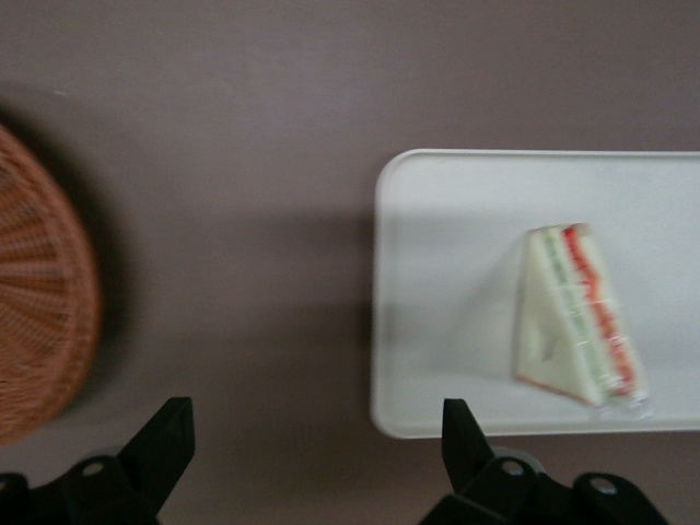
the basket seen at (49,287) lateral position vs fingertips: Left 23.3 centimeters.
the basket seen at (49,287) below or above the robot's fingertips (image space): Above.
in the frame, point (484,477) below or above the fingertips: Below.
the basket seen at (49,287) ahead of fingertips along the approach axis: 18.4 centimeters.
